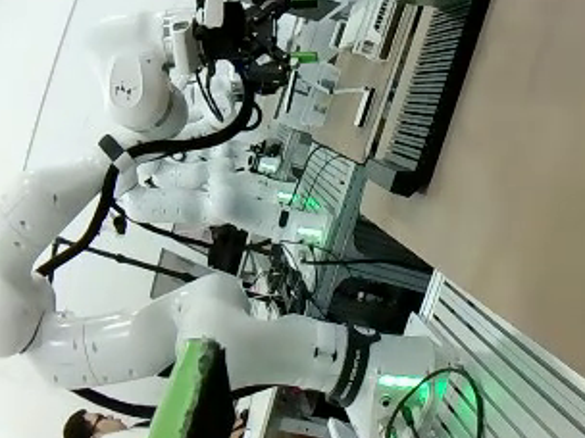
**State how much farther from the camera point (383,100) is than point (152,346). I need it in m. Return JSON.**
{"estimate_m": 0.97}

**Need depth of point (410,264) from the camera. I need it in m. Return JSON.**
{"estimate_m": 2.20}

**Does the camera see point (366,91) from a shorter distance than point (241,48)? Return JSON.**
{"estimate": false}

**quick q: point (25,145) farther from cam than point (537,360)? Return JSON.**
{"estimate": true}

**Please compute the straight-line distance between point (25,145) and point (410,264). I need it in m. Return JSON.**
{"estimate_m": 3.63}

